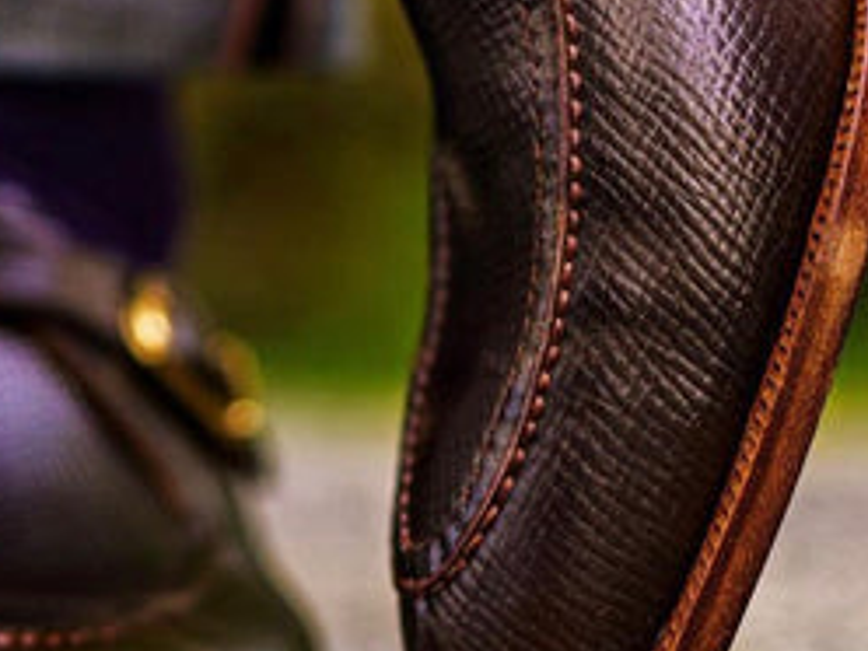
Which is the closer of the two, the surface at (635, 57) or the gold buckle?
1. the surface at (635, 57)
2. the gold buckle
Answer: 1. the surface at (635, 57)
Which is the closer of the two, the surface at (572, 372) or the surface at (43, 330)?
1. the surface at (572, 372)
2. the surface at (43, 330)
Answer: 1. the surface at (572, 372)
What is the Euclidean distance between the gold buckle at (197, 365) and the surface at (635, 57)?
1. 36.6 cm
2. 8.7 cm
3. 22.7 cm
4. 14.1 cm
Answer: 4. 14.1 cm
